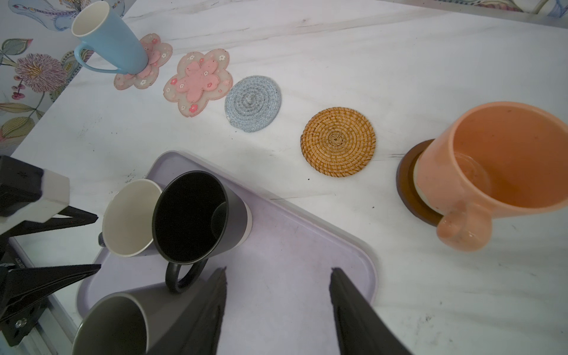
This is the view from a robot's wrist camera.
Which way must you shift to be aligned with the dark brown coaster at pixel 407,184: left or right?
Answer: right
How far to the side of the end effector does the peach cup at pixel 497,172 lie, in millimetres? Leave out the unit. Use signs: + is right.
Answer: +240
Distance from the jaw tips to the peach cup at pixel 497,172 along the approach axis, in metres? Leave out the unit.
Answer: 0.133
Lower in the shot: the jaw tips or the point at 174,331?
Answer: the point at 174,331
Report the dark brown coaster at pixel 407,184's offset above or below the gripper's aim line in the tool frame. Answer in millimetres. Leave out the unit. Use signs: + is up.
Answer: -42
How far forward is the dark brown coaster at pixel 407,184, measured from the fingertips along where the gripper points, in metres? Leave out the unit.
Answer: 0.159
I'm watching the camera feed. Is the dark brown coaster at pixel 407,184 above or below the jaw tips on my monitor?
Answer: above
